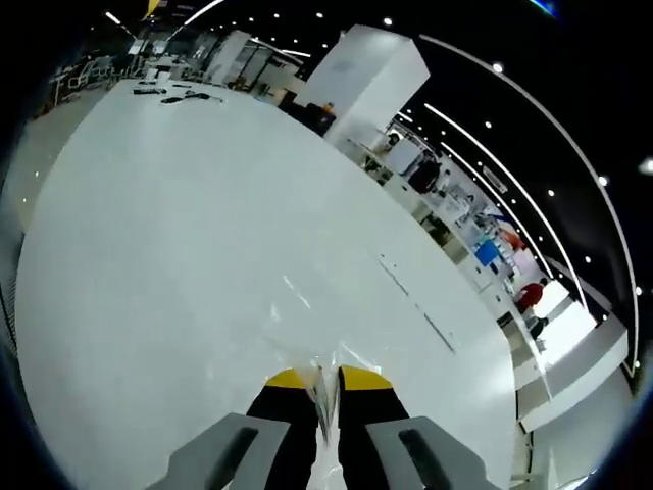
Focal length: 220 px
**Question:** what's the gap in depth from pixel x=190, y=373 to pixel x=154, y=243
[centimeters]
**Answer:** It's 4.8 centimetres deeper.

**Question:** Quick one: depth of pixel x=233, y=233? [centimeters]
**Answer:** 26.0 centimetres or so.

**Question:** the bag at pixel x=296, y=306 further than 50 centimetres from cam
**Answer:** no

**Question:** Along the viewing direction, how far away is the tabletop at pixel x=153, y=225? [centimeters]
**Answer:** Close to 18.9 centimetres.

**Question:** So how much further back is pixel x=336, y=116 than pixel x=486, y=241, then? [centimeters]
**Answer:** 34.1 centimetres, approximately.

